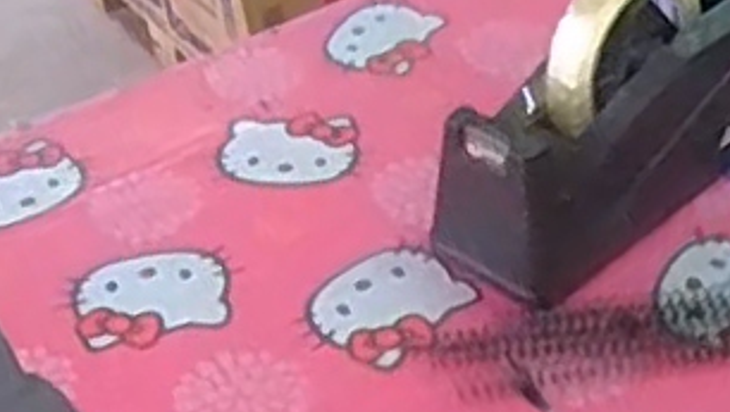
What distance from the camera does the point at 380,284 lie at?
70.1 cm

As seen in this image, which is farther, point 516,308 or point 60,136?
point 60,136

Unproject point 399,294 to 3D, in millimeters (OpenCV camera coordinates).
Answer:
(18, 45, 697)

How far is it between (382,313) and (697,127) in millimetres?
189

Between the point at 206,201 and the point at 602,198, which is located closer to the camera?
the point at 602,198

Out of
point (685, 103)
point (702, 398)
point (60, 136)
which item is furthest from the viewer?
point (60, 136)

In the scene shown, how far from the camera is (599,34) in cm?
67.3

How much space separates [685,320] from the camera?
2.156 feet

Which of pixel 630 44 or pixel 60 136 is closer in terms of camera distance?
pixel 630 44

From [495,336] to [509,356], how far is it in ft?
0.046

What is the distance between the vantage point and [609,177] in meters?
0.673

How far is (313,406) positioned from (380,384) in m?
0.033

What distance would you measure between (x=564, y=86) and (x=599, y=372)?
0.468 ft

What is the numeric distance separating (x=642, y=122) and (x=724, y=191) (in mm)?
81

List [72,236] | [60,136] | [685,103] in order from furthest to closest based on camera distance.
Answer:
[60,136]
[72,236]
[685,103]

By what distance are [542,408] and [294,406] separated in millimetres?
115

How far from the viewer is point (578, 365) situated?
0.637 m

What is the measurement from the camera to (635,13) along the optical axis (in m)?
0.705

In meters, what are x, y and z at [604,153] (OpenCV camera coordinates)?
(0.118, -0.026, 0.670)

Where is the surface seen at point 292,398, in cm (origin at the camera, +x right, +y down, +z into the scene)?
(-3.4, 9.1, 63.9)

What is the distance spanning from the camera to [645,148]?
67.7cm

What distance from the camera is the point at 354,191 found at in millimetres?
771

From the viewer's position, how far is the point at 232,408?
63.5 cm
